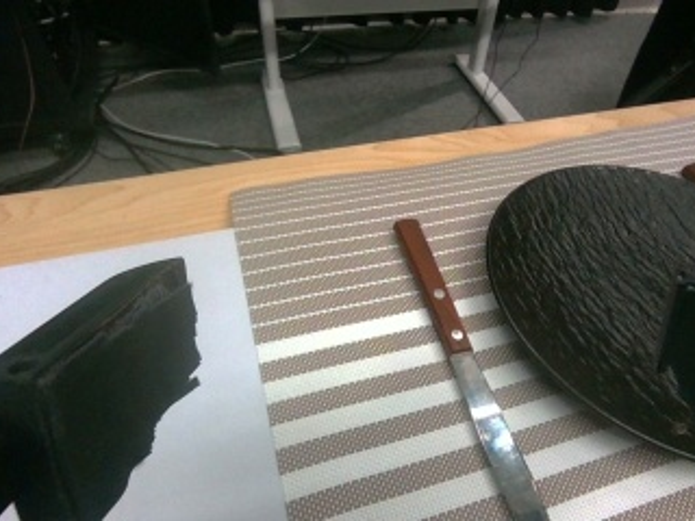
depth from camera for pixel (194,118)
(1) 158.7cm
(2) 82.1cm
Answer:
1
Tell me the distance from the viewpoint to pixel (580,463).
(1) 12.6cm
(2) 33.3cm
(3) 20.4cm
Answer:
3
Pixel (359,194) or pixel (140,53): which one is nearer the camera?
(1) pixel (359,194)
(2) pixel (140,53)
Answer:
1
